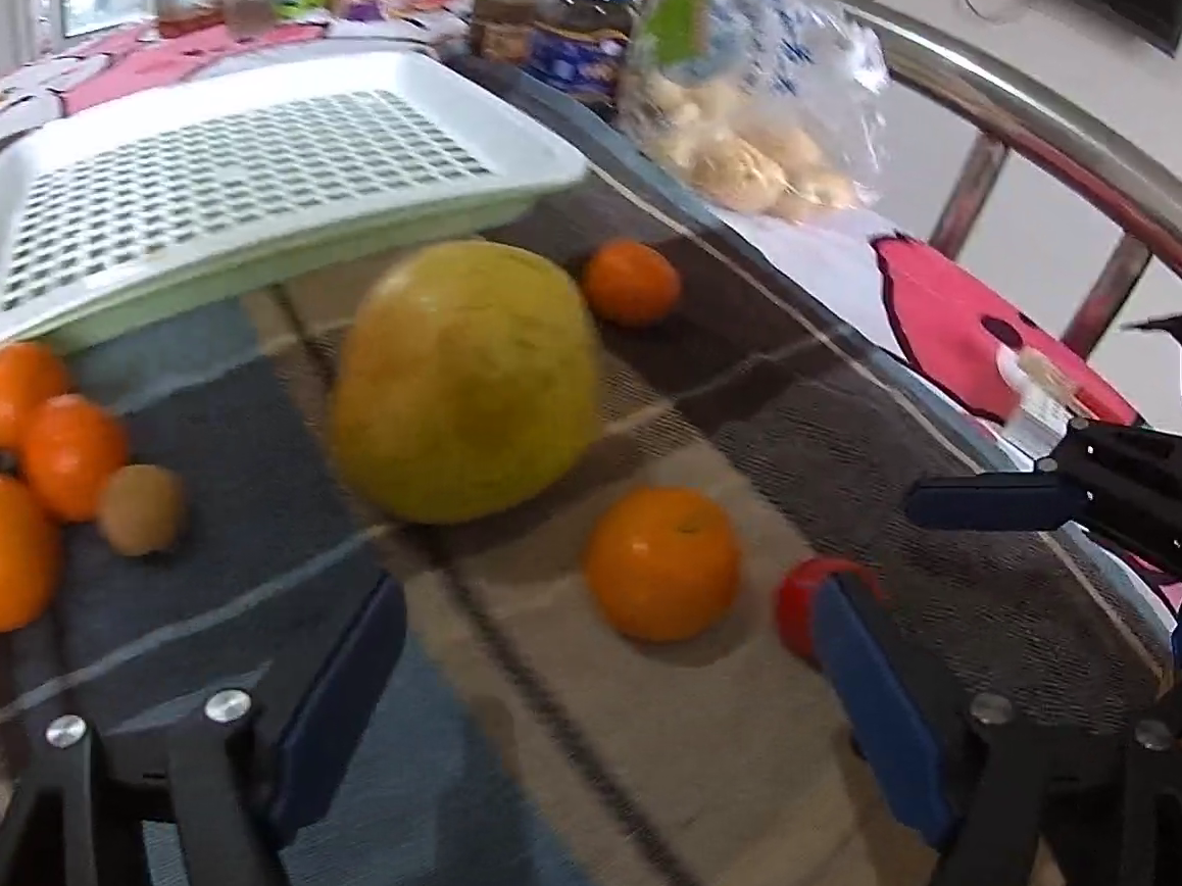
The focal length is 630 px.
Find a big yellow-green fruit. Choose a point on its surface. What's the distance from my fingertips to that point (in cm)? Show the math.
Where the fingertips would meet: pixel (606, 573), depth ≈ 13.1 cm
Big yellow-green fruit: pixel (465, 400), depth ≈ 14.0 cm
Forward = object depth − fingertip depth = 14.0 − 13.1 = 0.9 cm
Right of the fingertips ≈ -3.2 cm
Down from the fingertips ≈ -3.7 cm
Total distance = √(forward² + right² + down²) = √(0.9² + (-3.2)² + (-3.7)²) = 5.0 cm
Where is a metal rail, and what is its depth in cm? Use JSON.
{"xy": [1044, 142], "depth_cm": 34.1}
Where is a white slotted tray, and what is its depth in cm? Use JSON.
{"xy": [148, 206], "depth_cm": 24.9}
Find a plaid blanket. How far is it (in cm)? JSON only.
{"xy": [574, 829], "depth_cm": 12.2}
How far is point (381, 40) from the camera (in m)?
0.55
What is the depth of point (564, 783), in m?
0.13
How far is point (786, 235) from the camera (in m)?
0.36
